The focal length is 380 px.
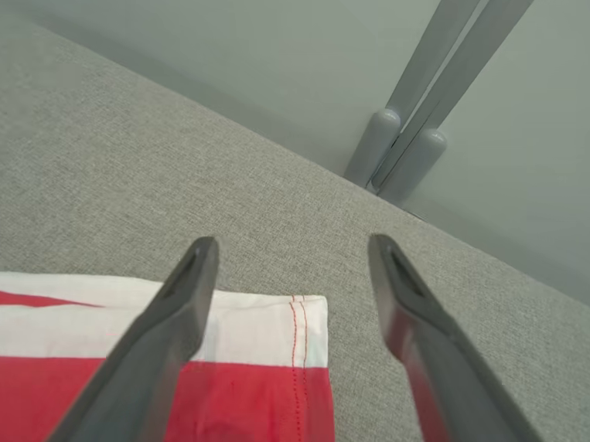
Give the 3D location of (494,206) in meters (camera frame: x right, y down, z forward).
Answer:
(0.291, -0.021, 0.565)

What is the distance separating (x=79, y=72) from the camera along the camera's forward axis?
26.2cm

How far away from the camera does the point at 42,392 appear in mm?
149

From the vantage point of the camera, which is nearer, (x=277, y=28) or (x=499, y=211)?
(x=277, y=28)

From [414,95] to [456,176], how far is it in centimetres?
14.2

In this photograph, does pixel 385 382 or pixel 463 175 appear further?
pixel 463 175

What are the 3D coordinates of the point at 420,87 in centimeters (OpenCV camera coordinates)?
(15.4, -16.5, 47.3)

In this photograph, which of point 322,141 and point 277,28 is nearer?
point 277,28

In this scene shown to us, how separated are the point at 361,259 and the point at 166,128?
0.513ft

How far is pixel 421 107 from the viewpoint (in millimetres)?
494

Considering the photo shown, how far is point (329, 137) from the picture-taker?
59.0cm

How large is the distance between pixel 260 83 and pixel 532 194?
1.339 feet

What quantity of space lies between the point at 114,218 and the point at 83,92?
0.107m

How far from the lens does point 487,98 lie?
1.472 ft

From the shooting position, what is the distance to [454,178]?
0.557 meters

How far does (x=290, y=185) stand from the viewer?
257 mm

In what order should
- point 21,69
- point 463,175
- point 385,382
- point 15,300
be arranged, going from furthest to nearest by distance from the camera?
point 463,175, point 21,69, point 385,382, point 15,300

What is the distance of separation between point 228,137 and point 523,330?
23.1 centimetres

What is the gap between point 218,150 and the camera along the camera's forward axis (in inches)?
10.13

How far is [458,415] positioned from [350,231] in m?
0.188

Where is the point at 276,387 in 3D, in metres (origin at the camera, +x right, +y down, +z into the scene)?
(-0.009, 0.081, 0.184)

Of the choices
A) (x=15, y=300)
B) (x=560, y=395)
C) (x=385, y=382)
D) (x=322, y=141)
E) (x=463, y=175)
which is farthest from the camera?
(x=322, y=141)

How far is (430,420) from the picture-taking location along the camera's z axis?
70mm
